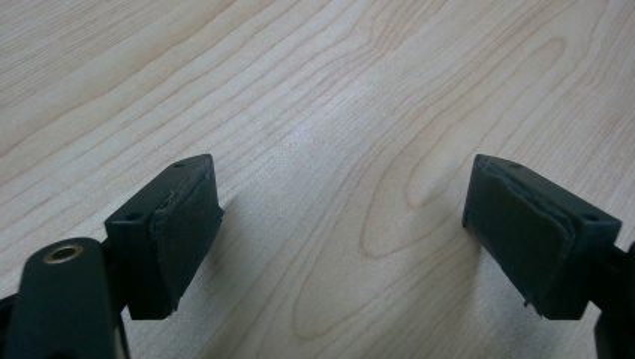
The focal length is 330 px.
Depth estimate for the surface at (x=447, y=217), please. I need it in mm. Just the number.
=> 104
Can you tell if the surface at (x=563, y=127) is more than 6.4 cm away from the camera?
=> Yes
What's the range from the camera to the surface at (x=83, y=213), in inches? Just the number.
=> 4.0
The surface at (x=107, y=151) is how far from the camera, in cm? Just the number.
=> 11.2
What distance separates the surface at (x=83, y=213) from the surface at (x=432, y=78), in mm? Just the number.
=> 132
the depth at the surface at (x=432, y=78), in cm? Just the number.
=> 12.8
